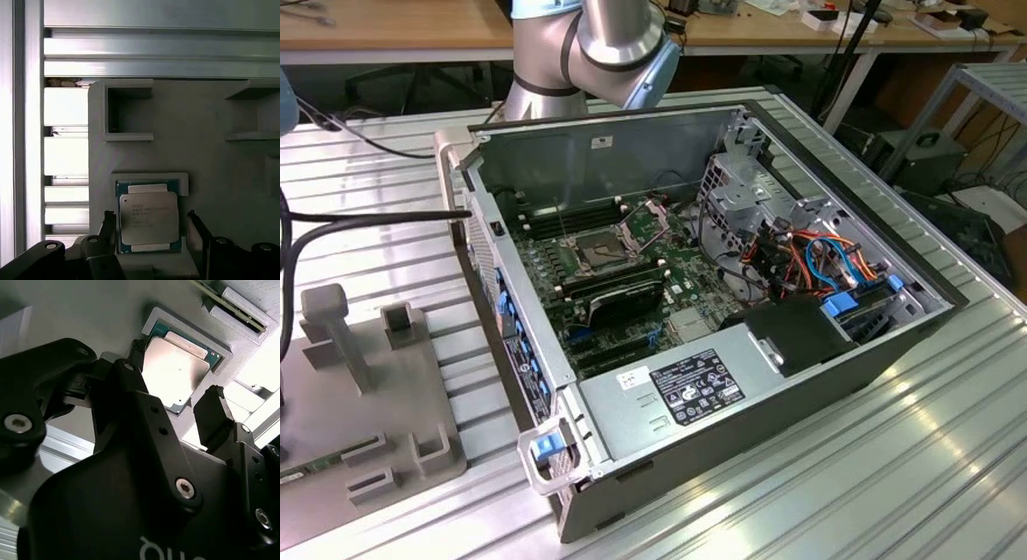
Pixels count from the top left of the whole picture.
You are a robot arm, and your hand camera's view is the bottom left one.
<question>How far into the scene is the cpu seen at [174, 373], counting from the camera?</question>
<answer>approx. 6.1 in</answer>
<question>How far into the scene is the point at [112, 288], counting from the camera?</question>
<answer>approx. 5.6 in</answer>
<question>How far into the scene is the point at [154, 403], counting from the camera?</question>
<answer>approx. 3.8 in</answer>
